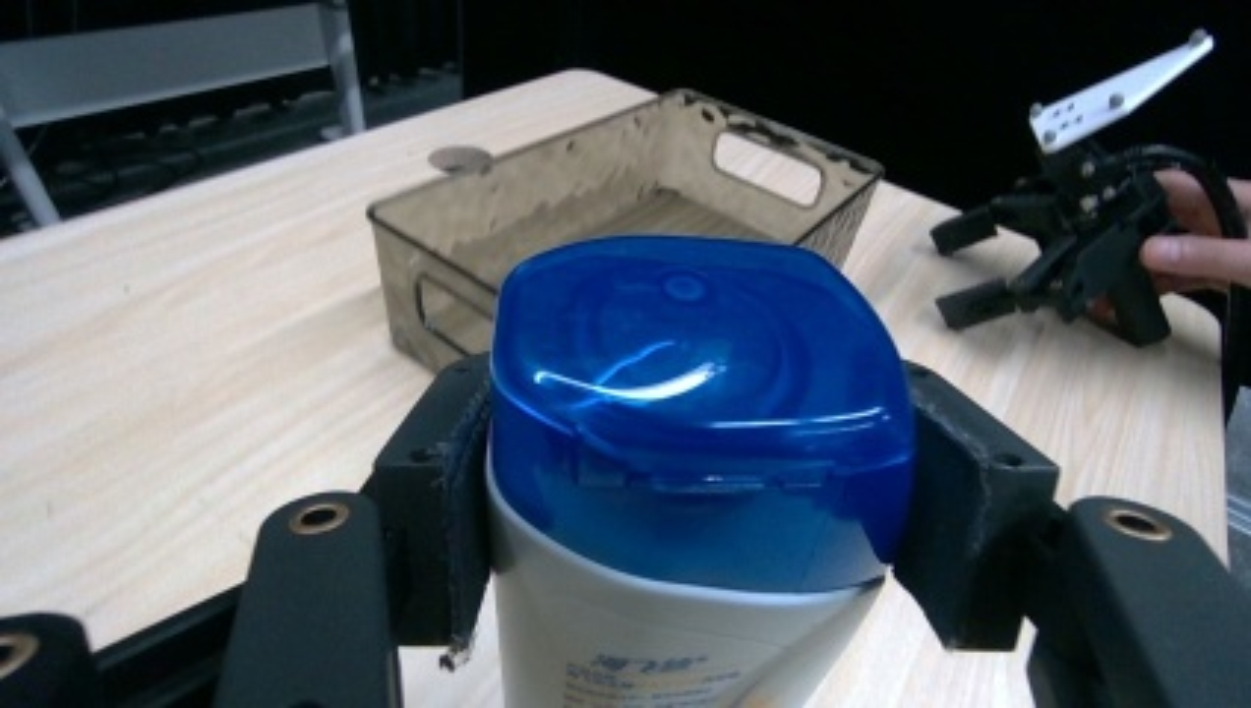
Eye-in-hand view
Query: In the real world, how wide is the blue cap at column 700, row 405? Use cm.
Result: About 4.9 cm, judging by the image.
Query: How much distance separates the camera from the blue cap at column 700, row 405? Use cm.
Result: Its depth is about 6.9 cm.
